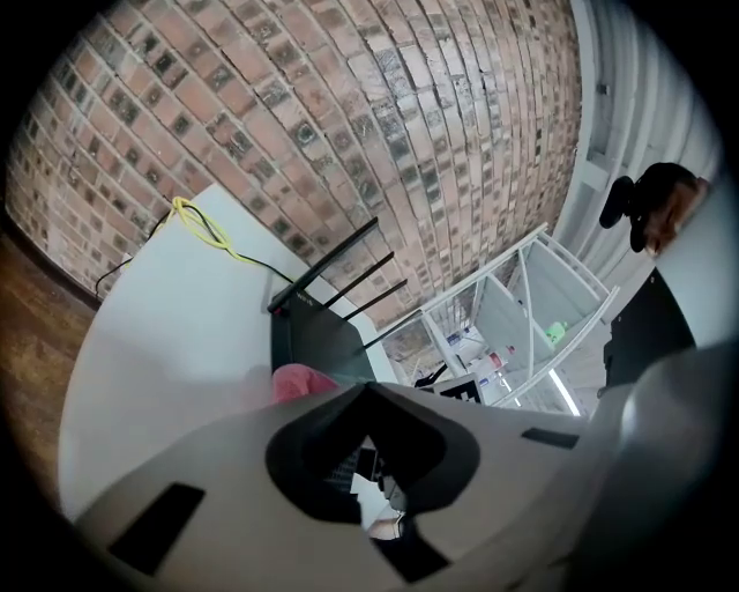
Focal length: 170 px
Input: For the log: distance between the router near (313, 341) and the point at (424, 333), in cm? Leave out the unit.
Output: 129.6
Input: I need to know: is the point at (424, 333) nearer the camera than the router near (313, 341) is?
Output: No.
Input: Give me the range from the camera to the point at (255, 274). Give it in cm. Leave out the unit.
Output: 28.6
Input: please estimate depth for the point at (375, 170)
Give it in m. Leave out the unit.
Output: 0.402
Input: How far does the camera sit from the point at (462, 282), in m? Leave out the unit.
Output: 0.896
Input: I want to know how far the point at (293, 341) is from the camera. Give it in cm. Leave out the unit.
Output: 22.0
